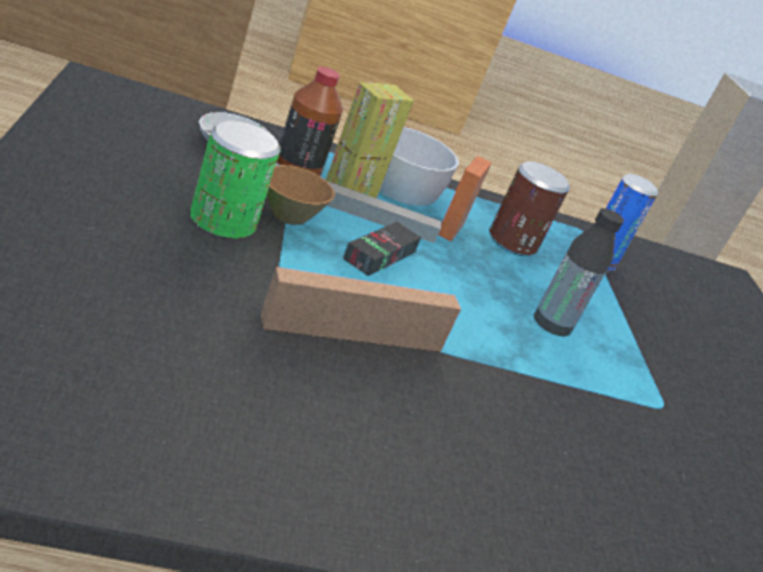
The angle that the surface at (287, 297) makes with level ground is 90 degrees.
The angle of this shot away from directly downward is 59 degrees.
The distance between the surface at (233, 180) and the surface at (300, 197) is 15.6 cm.
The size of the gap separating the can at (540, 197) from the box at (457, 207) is 3.5 cm.
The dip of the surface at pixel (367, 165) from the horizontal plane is 90 degrees.
